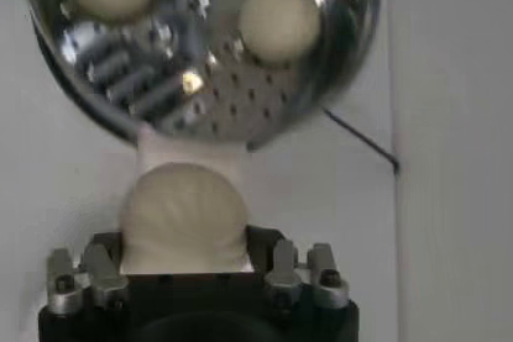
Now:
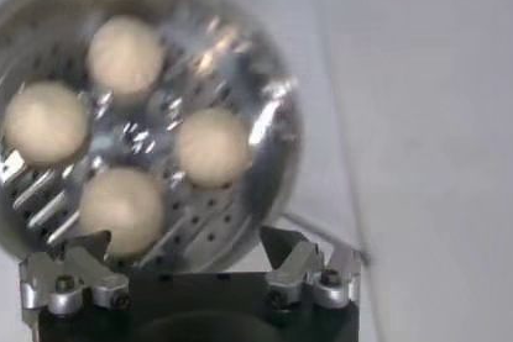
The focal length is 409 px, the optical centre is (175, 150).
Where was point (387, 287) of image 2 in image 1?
[412, 195]
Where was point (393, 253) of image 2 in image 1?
[424, 165]
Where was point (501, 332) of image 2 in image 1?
[511, 247]
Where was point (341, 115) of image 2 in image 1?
[395, 22]
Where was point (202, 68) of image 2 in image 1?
out of view
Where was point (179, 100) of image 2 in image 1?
out of view
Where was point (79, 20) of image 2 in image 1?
out of view
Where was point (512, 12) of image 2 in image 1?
out of view
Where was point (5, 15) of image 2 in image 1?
out of view
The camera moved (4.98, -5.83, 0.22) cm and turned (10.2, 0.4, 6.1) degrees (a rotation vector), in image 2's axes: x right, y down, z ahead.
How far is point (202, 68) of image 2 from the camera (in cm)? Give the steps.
Same point in image 1: out of view, so can't triangulate
Depth ≈ 44.7 cm
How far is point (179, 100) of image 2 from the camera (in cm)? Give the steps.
Same point in image 1: out of view, so can't triangulate
Depth ≈ 43.2 cm
